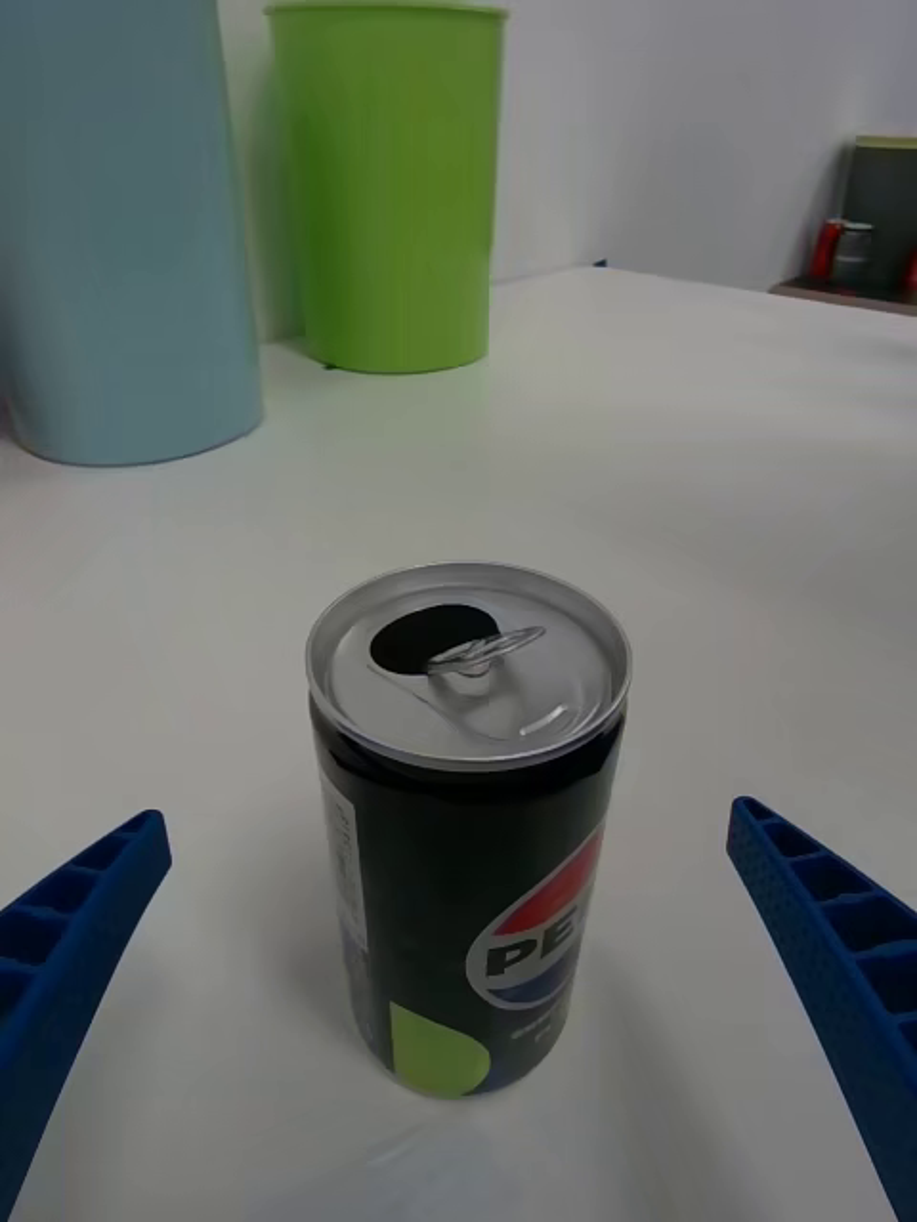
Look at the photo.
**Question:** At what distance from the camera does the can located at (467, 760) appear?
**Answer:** Approx. 10.5 centimetres.

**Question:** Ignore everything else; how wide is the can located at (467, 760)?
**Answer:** Approx. 4.7 centimetres.

